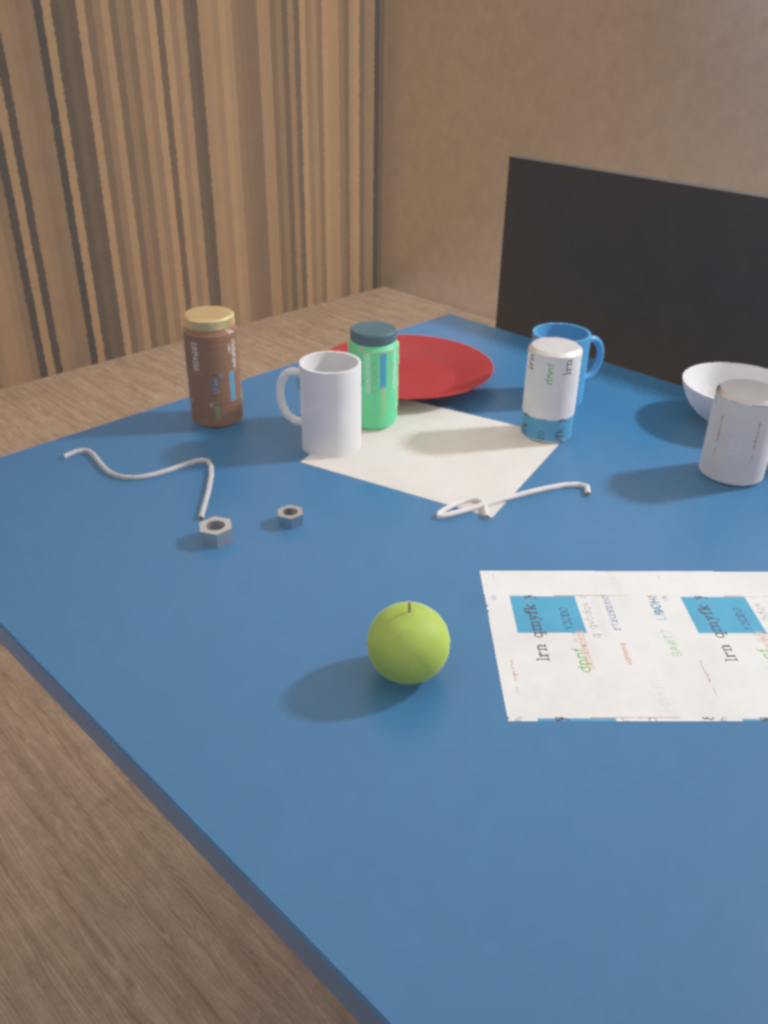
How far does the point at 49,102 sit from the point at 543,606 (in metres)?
3.128

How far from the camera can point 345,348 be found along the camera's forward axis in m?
1.362

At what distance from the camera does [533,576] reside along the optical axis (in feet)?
2.863

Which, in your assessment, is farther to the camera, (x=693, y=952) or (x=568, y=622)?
(x=568, y=622)

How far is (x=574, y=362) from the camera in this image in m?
1.076

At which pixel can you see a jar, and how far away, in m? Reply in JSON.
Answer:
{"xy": [213, 366], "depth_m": 1.104}

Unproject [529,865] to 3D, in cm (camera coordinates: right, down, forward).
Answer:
(9.7, 23.5, 58.4)

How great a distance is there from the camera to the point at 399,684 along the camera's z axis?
0.735 metres

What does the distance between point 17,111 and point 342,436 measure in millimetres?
2728

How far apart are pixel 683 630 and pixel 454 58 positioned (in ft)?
12.293

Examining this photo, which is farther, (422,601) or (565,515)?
(565,515)

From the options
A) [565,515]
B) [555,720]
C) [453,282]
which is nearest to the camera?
[555,720]

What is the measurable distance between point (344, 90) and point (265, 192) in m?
0.622

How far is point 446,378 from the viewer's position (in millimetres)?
1304

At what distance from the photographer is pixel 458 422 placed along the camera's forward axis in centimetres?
118.2

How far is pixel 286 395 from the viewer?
49.30 inches

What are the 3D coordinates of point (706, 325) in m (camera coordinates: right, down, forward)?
(0.515, -0.298, 1.402)

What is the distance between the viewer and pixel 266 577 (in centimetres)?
86.5
